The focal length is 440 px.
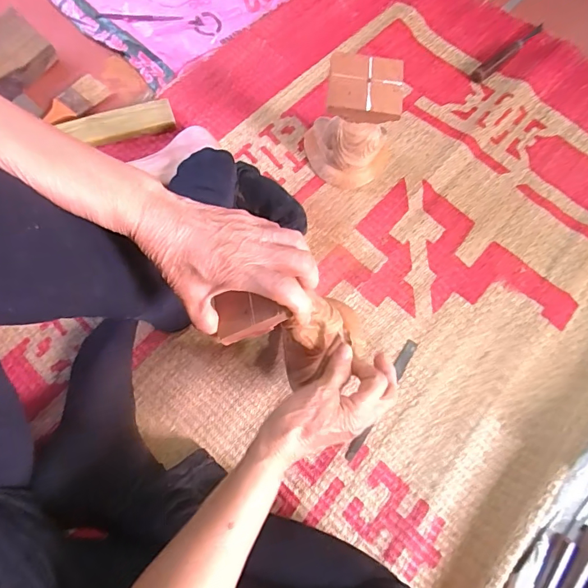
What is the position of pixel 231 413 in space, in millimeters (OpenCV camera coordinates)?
(-73, 140, 508)

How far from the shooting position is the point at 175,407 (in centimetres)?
50.7

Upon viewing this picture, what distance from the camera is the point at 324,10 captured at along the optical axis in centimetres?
67.7

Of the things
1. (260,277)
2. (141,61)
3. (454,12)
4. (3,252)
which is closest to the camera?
(3,252)

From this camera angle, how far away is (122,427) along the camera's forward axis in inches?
17.65

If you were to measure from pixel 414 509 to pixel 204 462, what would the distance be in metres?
0.24

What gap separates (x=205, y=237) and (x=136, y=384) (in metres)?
0.26

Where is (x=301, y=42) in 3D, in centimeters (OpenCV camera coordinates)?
(1.2, -38.3, 66.3)

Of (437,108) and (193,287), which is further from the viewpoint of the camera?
(437,108)

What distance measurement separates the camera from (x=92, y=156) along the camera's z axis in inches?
11.90

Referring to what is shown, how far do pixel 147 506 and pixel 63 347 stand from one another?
0.721 feet

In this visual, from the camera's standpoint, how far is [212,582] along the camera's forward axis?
1.022 ft

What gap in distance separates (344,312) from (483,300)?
0.656 feet

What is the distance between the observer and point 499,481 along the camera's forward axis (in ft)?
1.63

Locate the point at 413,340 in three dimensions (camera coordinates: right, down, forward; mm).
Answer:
(150, 58, 544)

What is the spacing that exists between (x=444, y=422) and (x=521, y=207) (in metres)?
0.32

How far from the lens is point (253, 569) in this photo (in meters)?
0.36

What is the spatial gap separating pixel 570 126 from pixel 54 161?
2.269 ft

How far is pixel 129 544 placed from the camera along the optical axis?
39.2cm

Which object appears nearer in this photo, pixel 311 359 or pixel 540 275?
pixel 311 359

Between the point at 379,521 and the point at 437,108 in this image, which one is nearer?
the point at 379,521

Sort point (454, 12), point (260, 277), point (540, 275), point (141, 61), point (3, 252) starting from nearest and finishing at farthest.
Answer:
point (3, 252) < point (260, 277) < point (540, 275) < point (141, 61) < point (454, 12)

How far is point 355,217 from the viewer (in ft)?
1.93
